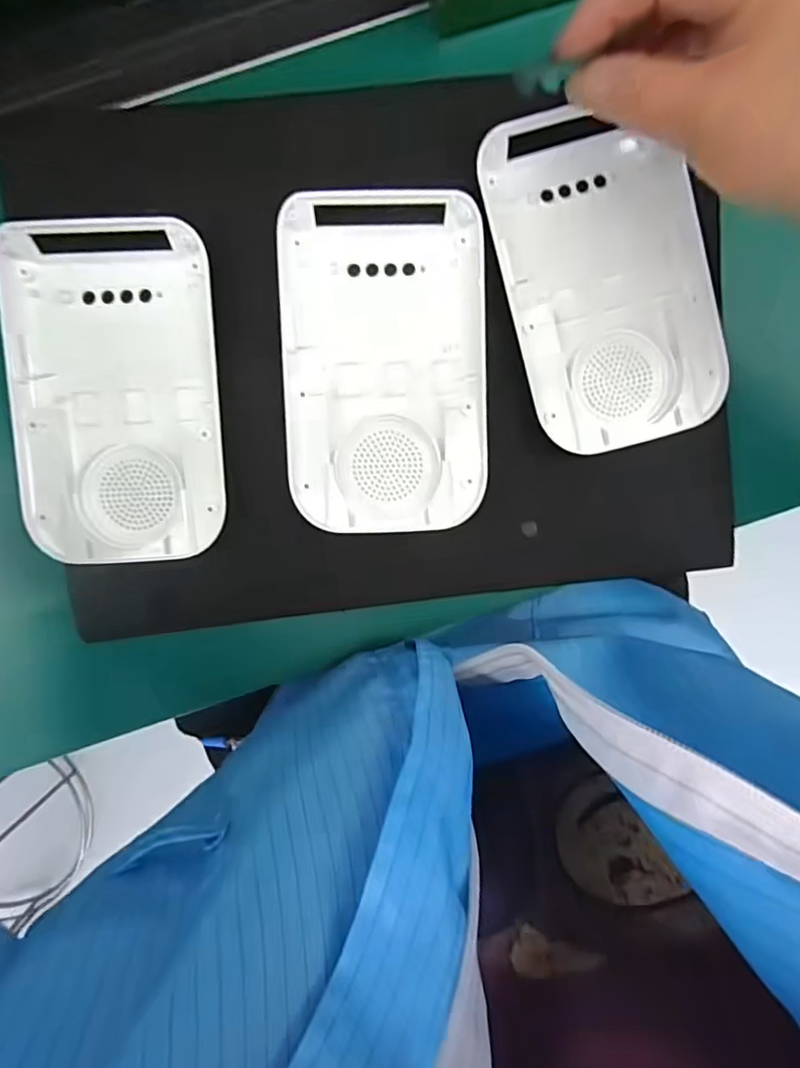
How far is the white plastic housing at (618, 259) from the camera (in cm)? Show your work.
Edges: (565, 106), (650, 442)
Real size ≈ 16.8 cm
Size in the image = √((650 − 565)² + (442 − 106)²) = 347 px
Focal length ≈ 570 px
Depth = focal length × real size / size in the image = 570 × 16.8 / 347 = 27.6 cm
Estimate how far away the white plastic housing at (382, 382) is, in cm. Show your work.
Edges: (376, 190), (384, 534)
Real size ≈ 16.9 cm
Size in the image = √((384 − 376)² + (534 − 190)²) = 344 px
Depth = focal length × real size / size in the image = 570 × 16.9 / 344 = 28.0 cm
